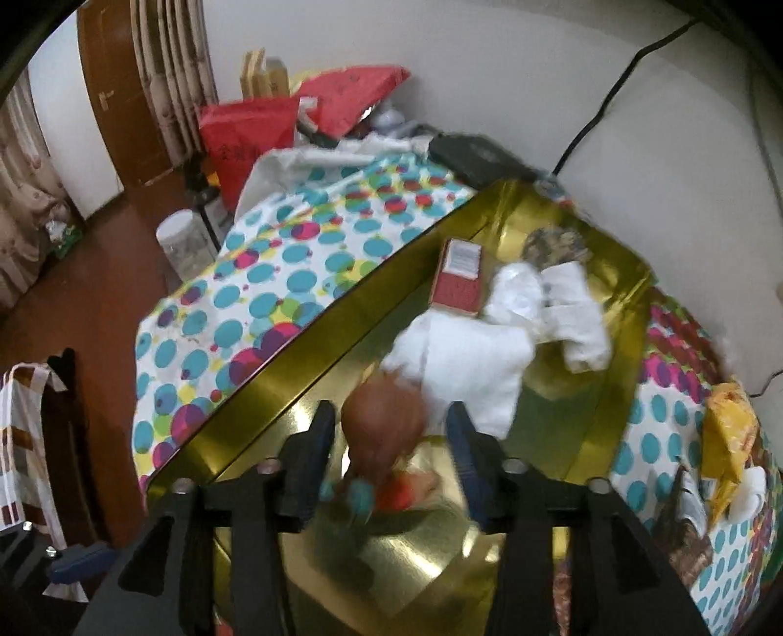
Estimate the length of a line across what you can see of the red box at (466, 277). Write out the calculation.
Real size ≈ 3.1 cm
Edges: (436, 270), (484, 282)
Size in the image = √((484 - 436)² + (282 - 270)²) = 49 px
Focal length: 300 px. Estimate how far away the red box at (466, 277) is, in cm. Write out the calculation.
Depth = focal length × real size / size in the image = 300 × 3.1 / 49 = 19.0 cm
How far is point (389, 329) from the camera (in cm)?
19.6
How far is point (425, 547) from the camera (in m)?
0.127
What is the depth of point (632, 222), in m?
0.250
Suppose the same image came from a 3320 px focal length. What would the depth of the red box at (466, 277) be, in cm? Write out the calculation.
Depth = focal length × real size / size in the image = 3320 × 3.1 / 49 = 210.0 cm
